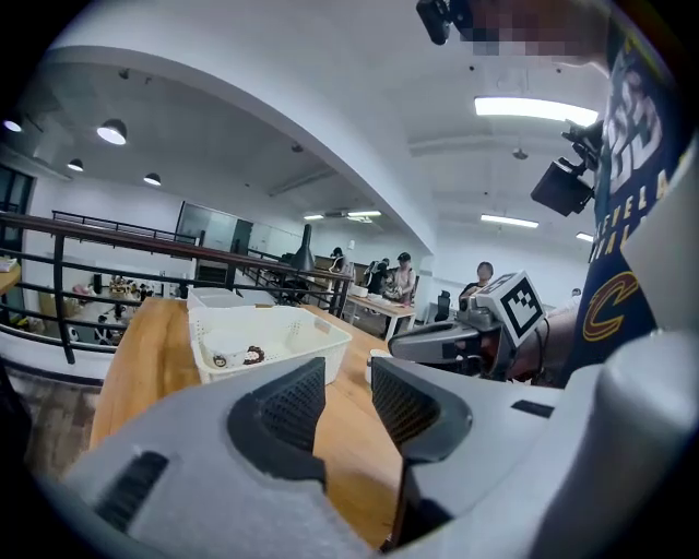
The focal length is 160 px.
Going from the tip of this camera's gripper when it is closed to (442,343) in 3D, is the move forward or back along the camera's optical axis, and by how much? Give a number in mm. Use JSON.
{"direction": "forward", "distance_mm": 37}

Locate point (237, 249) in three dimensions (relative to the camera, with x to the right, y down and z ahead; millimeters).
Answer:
(-4094, -1091, 5408)

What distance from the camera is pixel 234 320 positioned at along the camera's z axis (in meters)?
0.392

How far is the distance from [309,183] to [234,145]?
7.589ft

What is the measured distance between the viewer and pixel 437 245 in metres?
4.497

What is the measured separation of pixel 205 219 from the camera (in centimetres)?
438.4

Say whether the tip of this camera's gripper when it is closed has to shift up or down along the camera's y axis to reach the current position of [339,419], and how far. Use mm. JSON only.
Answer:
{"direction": "down", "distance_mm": 257}

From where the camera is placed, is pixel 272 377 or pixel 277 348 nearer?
pixel 272 377

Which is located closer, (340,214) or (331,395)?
(331,395)

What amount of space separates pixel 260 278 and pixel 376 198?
3.546m

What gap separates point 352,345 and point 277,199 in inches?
263.80

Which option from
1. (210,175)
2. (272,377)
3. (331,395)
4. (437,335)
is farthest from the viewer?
(210,175)

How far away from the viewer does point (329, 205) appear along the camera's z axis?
584.8 cm

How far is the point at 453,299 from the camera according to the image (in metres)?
4.120

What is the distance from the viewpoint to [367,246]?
5920 mm

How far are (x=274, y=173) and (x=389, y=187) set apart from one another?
385.1cm

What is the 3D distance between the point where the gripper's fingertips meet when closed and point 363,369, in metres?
0.489

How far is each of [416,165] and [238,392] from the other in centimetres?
381.8

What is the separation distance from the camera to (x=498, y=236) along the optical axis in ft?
11.314

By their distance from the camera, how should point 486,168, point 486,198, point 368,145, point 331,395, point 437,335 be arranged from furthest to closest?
1. point 486,198
2. point 486,168
3. point 368,145
4. point 331,395
5. point 437,335

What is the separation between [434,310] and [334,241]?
4.587 meters

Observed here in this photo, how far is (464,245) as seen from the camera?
4016mm

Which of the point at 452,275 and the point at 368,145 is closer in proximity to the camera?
the point at 368,145

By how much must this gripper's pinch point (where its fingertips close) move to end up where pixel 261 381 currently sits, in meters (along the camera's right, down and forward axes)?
(-0.049, -0.005, -0.045)

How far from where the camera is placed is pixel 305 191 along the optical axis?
5.104m

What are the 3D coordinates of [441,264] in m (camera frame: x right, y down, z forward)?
(2.731, -0.409, 4.403)

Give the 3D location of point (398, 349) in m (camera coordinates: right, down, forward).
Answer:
(0.054, 0.076, 0.164)
